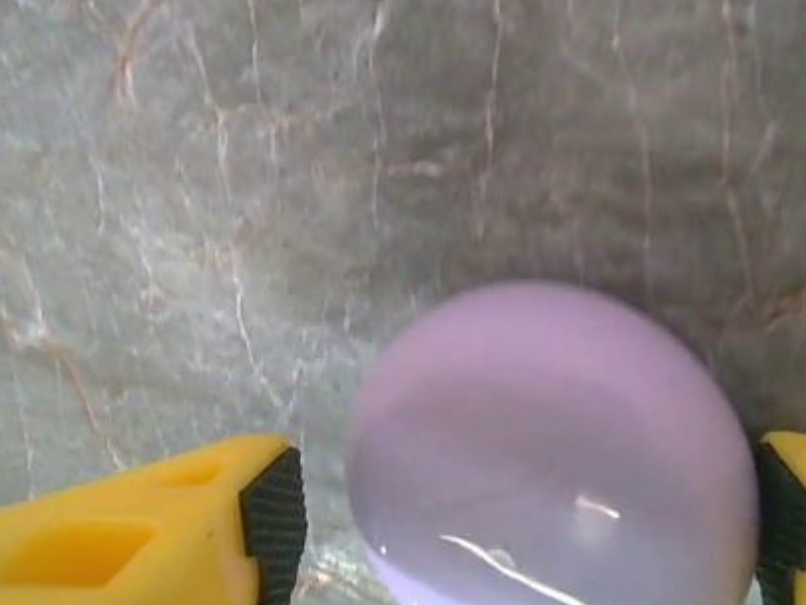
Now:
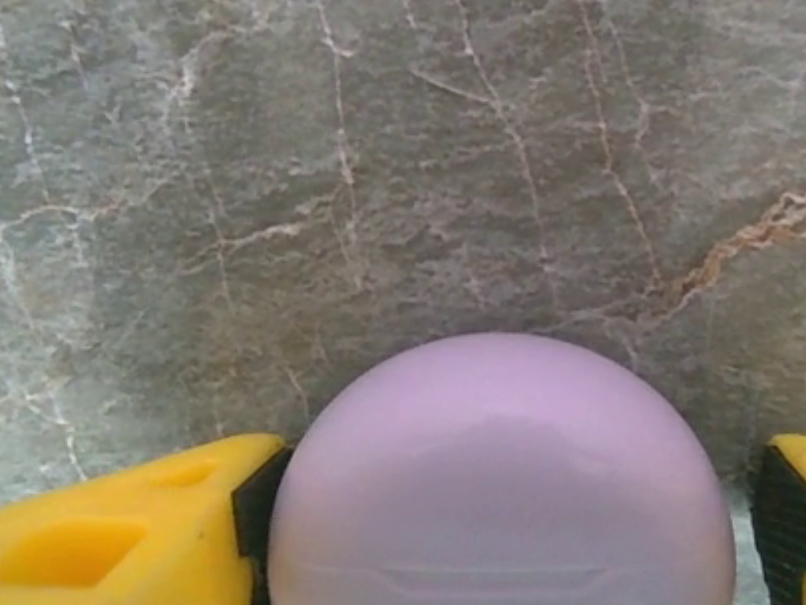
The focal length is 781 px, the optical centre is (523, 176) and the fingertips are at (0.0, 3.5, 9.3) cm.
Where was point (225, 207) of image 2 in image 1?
[387, 137]
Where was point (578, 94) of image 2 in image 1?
[708, 104]
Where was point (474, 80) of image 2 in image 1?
[615, 71]
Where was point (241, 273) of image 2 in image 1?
[389, 196]
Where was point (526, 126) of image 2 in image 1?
[654, 123]
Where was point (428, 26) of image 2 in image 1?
[584, 14]
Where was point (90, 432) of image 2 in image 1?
[254, 295]
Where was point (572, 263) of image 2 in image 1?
[671, 261]
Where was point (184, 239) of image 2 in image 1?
[350, 156]
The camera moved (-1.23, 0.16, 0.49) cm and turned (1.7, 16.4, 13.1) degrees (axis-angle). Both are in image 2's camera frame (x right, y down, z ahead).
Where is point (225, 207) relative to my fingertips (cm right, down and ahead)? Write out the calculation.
Same point in image 1: (387, 137)
Lens distortion: small
With the camera's turn undone = (387, 137) rotated by (-1.7, -16.4, -13.1) degrees = (136, 220)
Disparity in x = 136 − 225 = -89 px
Pixels from centre = 136 − 523 = -387 px
Depth = (focal length × move right − pixels from centre × move ahead) ÷ disparity = (781 × (-1.23) − (-387) × 0.49) ÷ (-89) = (-960.63 − (-189.63)) ÷ (-89) = -771 ÷ (-89) = 8.7 cm
Right of the camera = (x − centre x) × depth ÷ focal length = (225 − 523) × 8.7 ÷ 781 = -3.3 cm
Down from the camera = (y − centre y) × depth ÷ focal length = (207 − 176) × 8.7 ÷ 781 = 0.3 cm
Offset = (right, down, depth) − fingertips = (-3.3, 0.3, 8.7) − (0.0, 3.5, 9.3) = (-3.3, -3.2, -0.6) cm
If I closed now, would that point be between the fingertips? no
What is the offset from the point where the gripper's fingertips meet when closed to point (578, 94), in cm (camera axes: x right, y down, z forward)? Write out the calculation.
Same point in image 1: (708, 104)
Lens distortion: small
With the camera's turn undone = (708, 104) rotated by (-1.7, -16.4, -13.1) degrees = (465, 115)
Disparity in x = 465 − 578 = -113 px
Pixels from centre = 465 − 523 = -58 px
Depth = (focal length × move right − pixels from centre × move ahead) ÷ disparity = (781 × (-1.23) − (-58) × 0.49) ÷ (-113) = (-960.63 − (-28.42)) ÷ (-113) = -932.21 ÷ (-113) = 8.2 cm
Right of the camera = (x − centre x) × depth ÷ focal length = (578 − 523) × 8.2 ÷ 781 = 0.6 cm
Down from the camera = (y − centre y) × depth ÷ focal length = (94 − 176) × 8.2 ÷ 781 = -0.9 cm
Offset = (right, down, depth) − fingertips = (0.6, -0.9, 8.2) − (0.0, 3.5, 9.3) = (0.6, -4.4, -1.1) cm
If I closed now, would that point be between the fingertips? no
